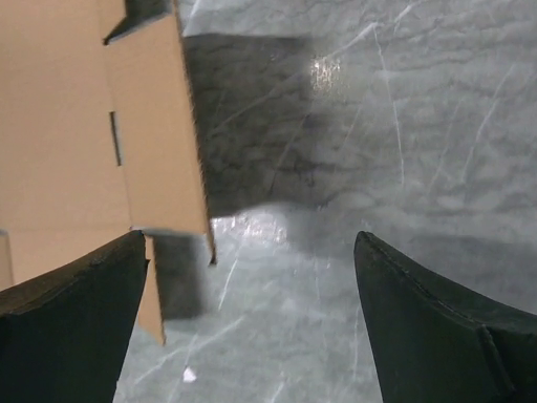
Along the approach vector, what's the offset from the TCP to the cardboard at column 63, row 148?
About 9.5 cm.

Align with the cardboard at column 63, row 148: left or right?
Left.

